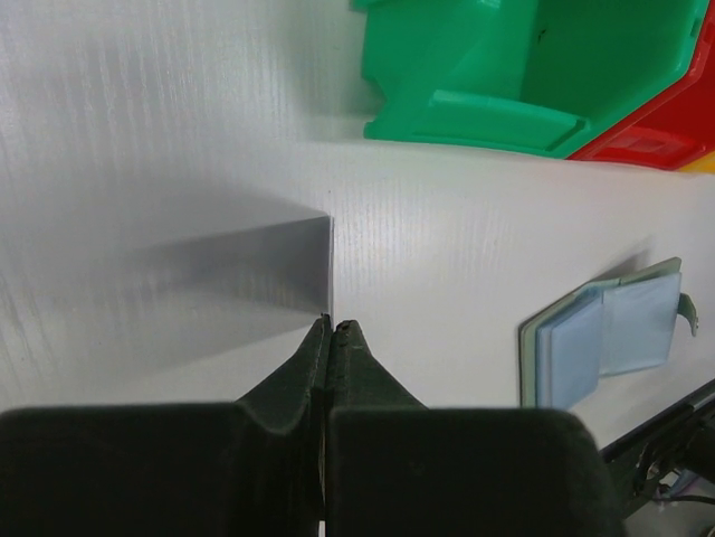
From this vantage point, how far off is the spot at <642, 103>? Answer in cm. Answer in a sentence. The range from the camera to the spot at <642, 103> is 19.3 cm.
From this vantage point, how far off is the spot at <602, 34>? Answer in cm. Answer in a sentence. The range from the camera to the spot at <602, 34> is 19.8 cm.
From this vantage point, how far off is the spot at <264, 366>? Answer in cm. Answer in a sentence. The range from the camera to the spot at <264, 366> is 21.3 cm.
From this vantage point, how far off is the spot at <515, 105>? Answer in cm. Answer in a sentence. The range from the camera to the spot at <515, 105> is 18.5 cm.
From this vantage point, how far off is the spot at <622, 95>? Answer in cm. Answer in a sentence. The range from the camera to the spot at <622, 95> is 19.2 cm.
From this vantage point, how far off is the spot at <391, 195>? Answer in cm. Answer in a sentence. The range from the camera to the spot at <391, 195> is 22.0 cm.
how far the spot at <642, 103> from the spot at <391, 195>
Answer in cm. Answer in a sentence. Between the spot at <642, 103> and the spot at <391, 195>, the distance is 11.9 cm.
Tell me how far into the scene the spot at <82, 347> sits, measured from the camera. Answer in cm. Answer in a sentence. The depth of the spot at <82, 347> is 16.8 cm.
